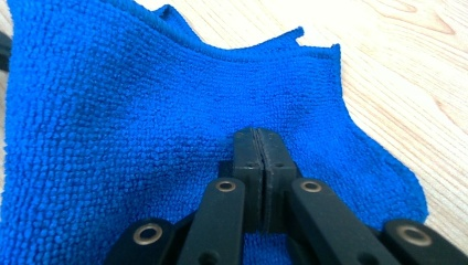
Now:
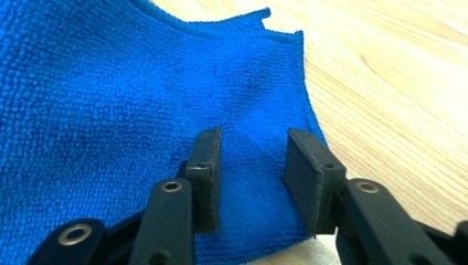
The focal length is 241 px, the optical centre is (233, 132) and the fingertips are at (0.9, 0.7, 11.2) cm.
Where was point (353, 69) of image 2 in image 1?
[427, 114]
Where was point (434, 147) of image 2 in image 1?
out of view
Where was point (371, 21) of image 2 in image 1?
[449, 59]
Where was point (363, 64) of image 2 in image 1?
[439, 110]
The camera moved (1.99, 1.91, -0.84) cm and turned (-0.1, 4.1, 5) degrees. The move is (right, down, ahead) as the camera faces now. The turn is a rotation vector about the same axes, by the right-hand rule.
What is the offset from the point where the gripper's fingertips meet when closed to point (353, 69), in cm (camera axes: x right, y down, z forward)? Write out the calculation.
In image 1: (427, 114)
Lens distortion: small
Without the rotation = (427, 114) rotated by (0.1, -4.1, -5) degrees = (398, 99)
Disparity in x = 398 - 353 = 45 px
Pixels from centre = 398 - 233 = 165 px
Depth = (focal length × move right - pixels from centre × move ahead) / disparity = (241 × 1.99 - 165 × (-0.84)) / 45 = (479.59 - (-138.6)) / 45 = 618.19 / 45 = 13.7 cm
Right of the camera = (x - centre x) × depth / focal length = (353 - 233) × 13.7 / 241 = 6.8 cm
Down from the camera = (y - centre y) × depth / focal length = (69 - 132) × 13.7 / 241 = -3.6 cm
Offset = (right, down, depth) - fingertips = (6.8, -3.6, 13.7) - (0.9, 0.7, 11.2) = (5.9, -4.3, 2.5) cm
If I closed now, would that point be between the fingertips? no
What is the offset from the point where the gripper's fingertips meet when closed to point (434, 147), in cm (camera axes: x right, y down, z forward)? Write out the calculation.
In image 1: out of view, so can't triangulate
Estimated depth ≈ 11.8 cm
Right of the camera ≈ 10.0 cm
Down from the camera ≈ 0.8 cm
Offset = (right, down, depth) - fingertips = (10.0, 0.8, 11.8) - (0.9, 0.7, 11.2) = (9.1, 0.1, 0.6) cm
If I closed now, would that point be between the fingertips? no
